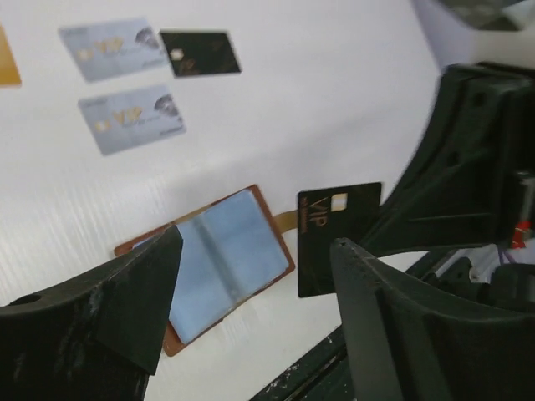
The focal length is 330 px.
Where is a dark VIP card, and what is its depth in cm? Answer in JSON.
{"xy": [340, 212], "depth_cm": 20.5}
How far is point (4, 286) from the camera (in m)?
0.236
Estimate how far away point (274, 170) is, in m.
0.383
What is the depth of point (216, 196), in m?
0.338
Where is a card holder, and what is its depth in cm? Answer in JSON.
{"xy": [235, 256], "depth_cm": 32.5}
